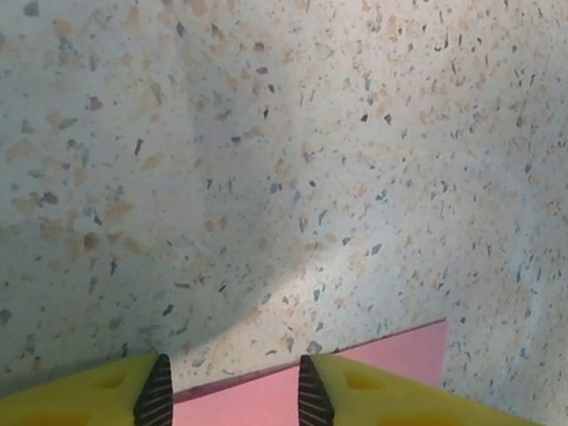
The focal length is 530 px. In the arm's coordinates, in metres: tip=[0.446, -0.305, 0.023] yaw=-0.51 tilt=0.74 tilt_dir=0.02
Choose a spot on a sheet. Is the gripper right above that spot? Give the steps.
Sheet: pixel (397, 351)
Spot straight below the gripper: (201, 359)
Gap right in the image ≈ 0.063 m
Gap up in the image ≈ -0.016 m
Image right, in the arm's axes = (cos(yaw), sin(yaw)) = (cos(-0.51), sin(-0.51)) = (0.873, -0.488)
Image up, in the arm's axes = (-sin(yaw), cos(yaw)) = (0.488, 0.873)
Move = gap right * image right + gap up * image up = 0.063 * (0.873, -0.488) + (-0.016) * (0.488, 0.873) = (0.047, -0.045) m
Target = tip + move = (0.446, -0.305) + (0.047, -0.045) = (0.493, -0.350) m
Length of the move = sqrt(0.047^2 + (-0.045)^2) = 0.065 m
Lined up (within 0.02 m)? 0.065 >= 0.02, so no
